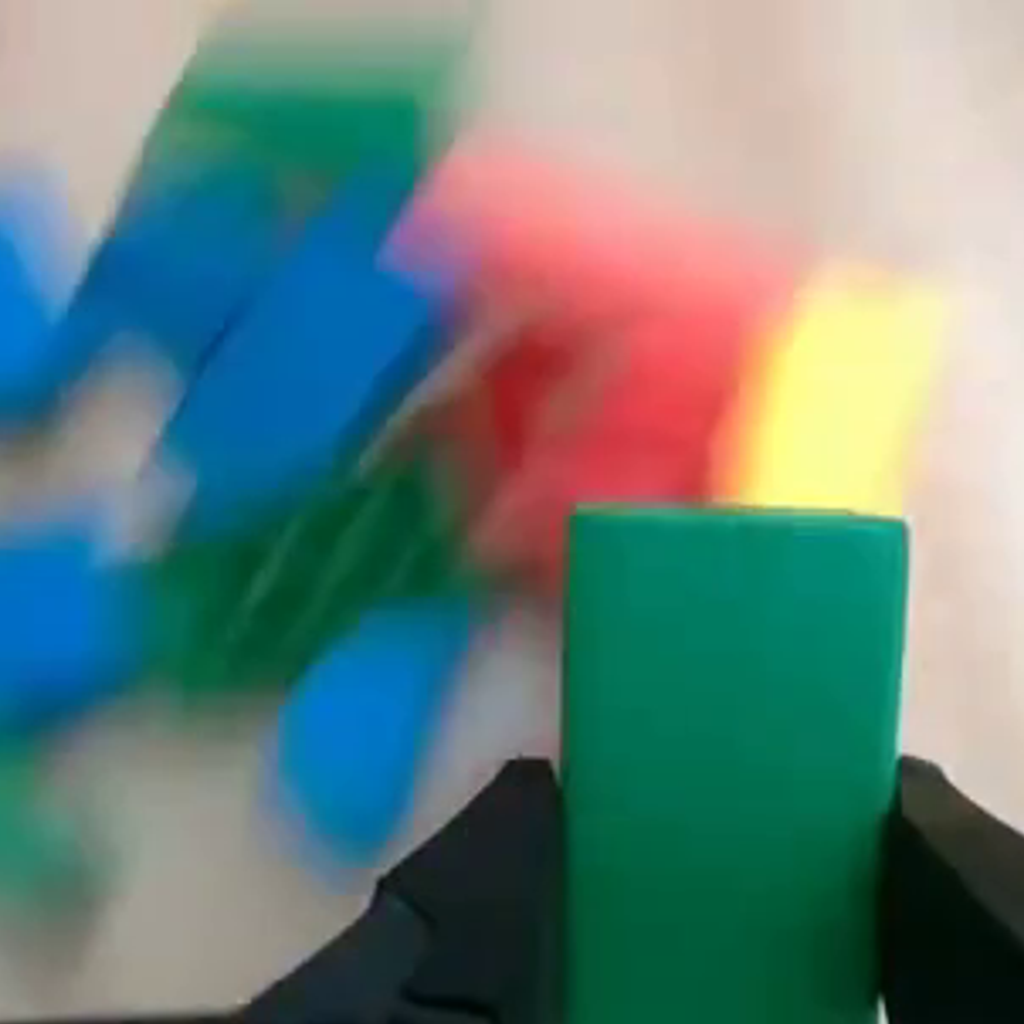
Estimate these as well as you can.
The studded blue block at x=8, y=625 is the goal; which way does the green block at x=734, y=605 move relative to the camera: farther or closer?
farther
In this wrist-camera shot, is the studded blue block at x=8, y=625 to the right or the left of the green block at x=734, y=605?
left
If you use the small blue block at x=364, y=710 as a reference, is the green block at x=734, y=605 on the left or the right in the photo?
right
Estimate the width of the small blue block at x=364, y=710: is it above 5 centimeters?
no
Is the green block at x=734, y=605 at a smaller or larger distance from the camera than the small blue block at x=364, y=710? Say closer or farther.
closer
